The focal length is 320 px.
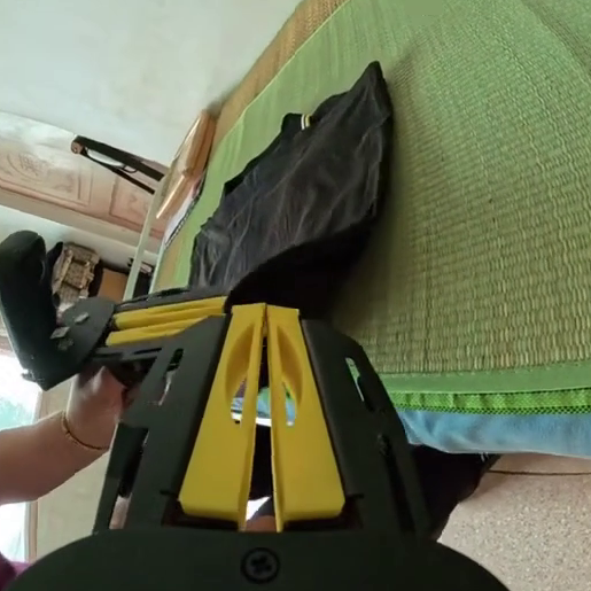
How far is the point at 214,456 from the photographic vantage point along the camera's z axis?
64mm

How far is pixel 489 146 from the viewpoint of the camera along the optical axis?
8.53 inches

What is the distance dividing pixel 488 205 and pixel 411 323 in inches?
4.11

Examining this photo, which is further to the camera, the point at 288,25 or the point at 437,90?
the point at 288,25

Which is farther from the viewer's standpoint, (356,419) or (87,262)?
(87,262)

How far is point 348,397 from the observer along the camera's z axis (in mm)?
81

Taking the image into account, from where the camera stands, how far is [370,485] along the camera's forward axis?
61 mm

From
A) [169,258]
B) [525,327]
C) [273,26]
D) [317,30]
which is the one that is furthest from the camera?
[169,258]

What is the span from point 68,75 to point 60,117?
275 millimetres

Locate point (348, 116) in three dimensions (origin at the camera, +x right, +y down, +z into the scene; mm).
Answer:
(70, -226, 373)

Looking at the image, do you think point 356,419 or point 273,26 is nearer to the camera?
point 356,419

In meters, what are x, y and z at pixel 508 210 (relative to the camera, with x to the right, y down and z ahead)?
(0.148, -0.059, 0.192)

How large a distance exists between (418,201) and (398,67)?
0.220m

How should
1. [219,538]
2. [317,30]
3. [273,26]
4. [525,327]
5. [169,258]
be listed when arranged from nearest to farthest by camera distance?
[219,538] → [525,327] → [317,30] → [273,26] → [169,258]

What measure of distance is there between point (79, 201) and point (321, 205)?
2.219 metres

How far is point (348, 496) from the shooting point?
0.059 m

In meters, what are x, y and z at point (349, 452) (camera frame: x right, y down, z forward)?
(0.013, 0.035, 0.068)

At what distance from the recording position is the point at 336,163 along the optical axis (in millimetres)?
367

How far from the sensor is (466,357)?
0.190 metres

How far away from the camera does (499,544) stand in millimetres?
502

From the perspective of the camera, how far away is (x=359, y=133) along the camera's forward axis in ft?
1.137

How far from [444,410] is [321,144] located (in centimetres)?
35.2

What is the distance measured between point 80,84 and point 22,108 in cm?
38.9
